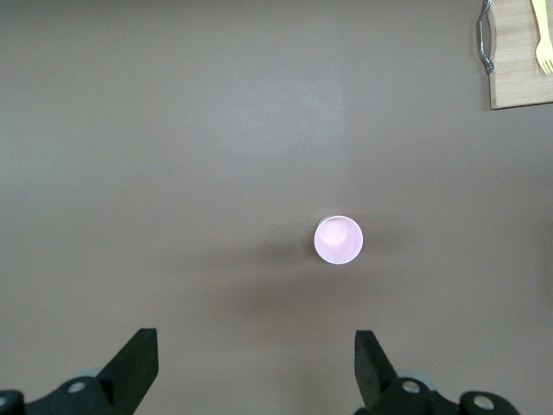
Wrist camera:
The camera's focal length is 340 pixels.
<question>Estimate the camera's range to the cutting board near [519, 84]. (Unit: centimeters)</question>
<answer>55.4 cm.</answer>
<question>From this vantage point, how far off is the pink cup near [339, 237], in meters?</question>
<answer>0.593 m.</answer>
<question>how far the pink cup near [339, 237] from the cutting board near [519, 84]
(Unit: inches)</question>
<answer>15.5 in.</answer>
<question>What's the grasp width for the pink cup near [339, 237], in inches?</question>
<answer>3.2 in.</answer>
